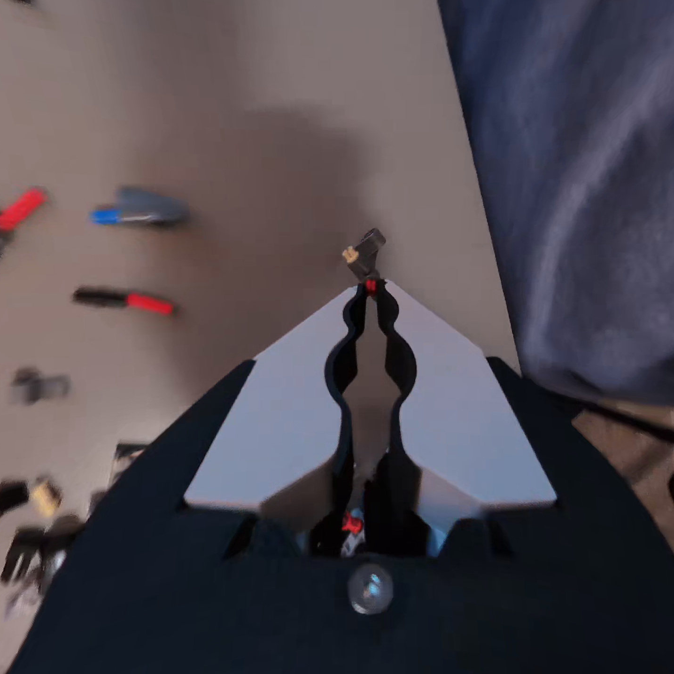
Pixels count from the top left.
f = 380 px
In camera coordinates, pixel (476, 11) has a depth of 17.2 centimeters.
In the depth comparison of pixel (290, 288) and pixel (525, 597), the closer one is pixel (525, 597).
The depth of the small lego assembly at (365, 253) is 15.8 centimeters.
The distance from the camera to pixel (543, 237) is 19.0 centimeters.
